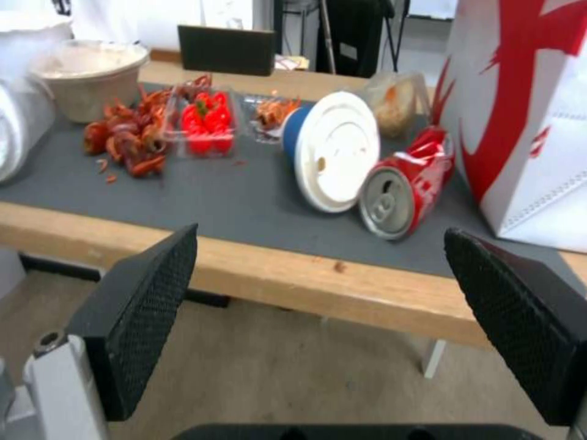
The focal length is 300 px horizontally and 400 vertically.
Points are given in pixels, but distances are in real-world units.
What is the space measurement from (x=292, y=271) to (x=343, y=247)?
0.179 feet

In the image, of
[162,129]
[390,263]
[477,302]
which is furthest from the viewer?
[162,129]

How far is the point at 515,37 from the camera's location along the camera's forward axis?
0.29 meters

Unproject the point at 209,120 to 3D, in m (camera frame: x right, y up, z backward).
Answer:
(-0.123, 0.107, -0.428)

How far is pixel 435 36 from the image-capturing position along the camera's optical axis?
2588mm

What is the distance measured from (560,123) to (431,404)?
95.5 cm

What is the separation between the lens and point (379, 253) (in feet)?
0.93

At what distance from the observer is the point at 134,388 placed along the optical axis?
0.08 metres

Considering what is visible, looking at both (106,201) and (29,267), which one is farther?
(29,267)

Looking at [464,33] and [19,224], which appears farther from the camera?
[464,33]

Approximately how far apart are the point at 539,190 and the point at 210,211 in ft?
1.07

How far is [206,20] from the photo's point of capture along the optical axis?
0.73 metres

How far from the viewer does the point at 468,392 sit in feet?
3.43

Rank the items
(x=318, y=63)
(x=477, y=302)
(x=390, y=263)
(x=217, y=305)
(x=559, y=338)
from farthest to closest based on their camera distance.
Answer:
(x=318, y=63)
(x=217, y=305)
(x=390, y=263)
(x=477, y=302)
(x=559, y=338)

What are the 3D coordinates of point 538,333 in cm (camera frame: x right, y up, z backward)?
(6.3, -2.2, -7.6)

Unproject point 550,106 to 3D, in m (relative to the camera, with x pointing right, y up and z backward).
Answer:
(0.219, 0.073, -0.252)

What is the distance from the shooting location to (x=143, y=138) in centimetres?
37.6

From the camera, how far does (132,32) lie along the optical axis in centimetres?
83.9

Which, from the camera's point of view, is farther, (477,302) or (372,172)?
(372,172)

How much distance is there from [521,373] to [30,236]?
0.38 metres

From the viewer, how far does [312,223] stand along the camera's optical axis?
31.0cm

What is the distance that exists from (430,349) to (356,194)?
3.118 ft

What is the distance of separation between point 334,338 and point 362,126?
38.45 inches
